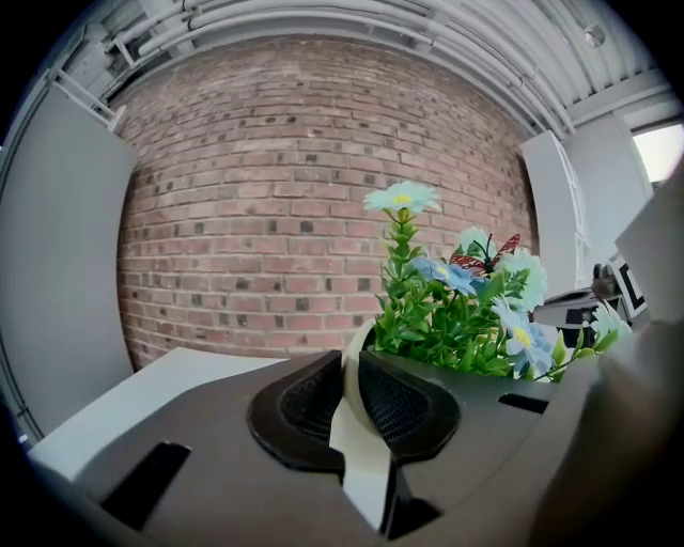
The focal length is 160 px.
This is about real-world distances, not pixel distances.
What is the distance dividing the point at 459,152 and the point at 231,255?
1.00m

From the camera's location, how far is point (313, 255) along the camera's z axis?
18.54 inches

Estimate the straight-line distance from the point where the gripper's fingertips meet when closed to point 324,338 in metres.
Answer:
0.41

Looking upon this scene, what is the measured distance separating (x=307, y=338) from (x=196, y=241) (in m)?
0.47

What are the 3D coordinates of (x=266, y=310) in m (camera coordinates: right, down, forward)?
(-0.238, 0.112, 0.453)

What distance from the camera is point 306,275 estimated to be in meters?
0.47

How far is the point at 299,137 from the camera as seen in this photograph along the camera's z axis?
17.32 inches

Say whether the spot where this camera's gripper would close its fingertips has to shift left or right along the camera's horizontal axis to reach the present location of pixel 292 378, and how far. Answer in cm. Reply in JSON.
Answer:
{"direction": "left", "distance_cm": 3.1}

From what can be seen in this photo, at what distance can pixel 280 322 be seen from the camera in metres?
0.46

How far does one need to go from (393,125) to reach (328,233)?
52.0 centimetres

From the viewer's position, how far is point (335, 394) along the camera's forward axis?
0.289 feet

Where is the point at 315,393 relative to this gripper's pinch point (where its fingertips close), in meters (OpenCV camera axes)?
(-0.023, 0.006, -0.041)

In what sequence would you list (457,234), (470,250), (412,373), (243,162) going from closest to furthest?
(412,373) < (470,250) < (243,162) < (457,234)

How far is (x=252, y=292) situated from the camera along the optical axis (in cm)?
44.4

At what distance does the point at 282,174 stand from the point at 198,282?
0.43 m

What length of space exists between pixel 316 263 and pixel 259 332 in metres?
0.28

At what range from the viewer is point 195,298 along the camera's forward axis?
0.41m

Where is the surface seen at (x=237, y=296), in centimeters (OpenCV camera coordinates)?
(-32.7, 7.0, 43.6)

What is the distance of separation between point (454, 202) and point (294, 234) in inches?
24.27

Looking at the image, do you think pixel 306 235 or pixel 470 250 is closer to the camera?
pixel 470 250

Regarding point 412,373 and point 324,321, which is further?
point 324,321

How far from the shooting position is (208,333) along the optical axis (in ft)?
1.38

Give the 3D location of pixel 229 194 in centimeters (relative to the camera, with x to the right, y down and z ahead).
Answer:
(-36.6, -24.7, 41.6)

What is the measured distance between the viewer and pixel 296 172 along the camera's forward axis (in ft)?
1.47

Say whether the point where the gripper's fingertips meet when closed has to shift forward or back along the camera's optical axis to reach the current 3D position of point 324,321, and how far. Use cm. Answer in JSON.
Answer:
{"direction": "forward", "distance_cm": 37.4}

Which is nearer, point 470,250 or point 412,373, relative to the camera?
point 412,373

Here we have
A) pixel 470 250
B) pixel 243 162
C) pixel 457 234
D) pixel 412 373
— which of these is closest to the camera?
pixel 412 373
